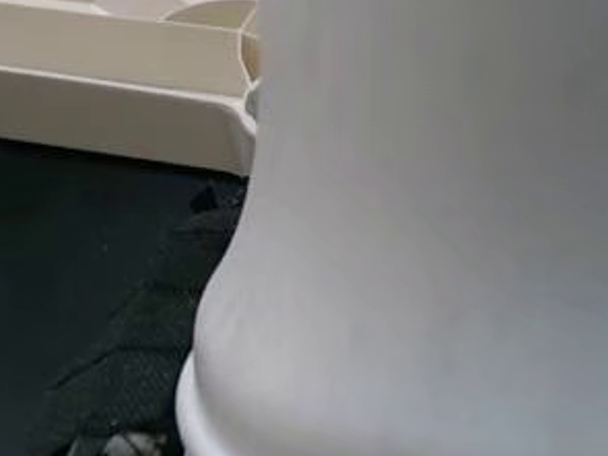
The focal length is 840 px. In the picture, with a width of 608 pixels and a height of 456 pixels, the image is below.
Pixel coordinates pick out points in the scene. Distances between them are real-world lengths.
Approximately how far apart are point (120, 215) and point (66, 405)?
0.871 feet

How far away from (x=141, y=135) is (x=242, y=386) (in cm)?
30.0

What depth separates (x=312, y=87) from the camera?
6.2 centimetres

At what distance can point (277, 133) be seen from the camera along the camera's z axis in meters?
0.07

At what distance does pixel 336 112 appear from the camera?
0.06 meters

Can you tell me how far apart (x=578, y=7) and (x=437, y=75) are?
0.01m

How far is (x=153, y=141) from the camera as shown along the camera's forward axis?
1.153 feet

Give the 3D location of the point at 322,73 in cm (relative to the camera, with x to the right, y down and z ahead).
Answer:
(0.1, -1.1, 6.2)

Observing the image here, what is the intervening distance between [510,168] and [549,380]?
1.5 cm

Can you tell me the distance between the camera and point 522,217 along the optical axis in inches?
2.23

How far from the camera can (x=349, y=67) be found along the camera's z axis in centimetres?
6.0

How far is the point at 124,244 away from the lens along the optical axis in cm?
31.5

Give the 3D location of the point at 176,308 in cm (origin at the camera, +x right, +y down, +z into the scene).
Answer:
(-1.0, 0.6, 7.3)

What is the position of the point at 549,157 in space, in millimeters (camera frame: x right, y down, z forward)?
(17, -5, 56)

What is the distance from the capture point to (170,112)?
340mm

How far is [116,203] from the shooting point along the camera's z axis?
1.096ft

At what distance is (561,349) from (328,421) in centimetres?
1.6
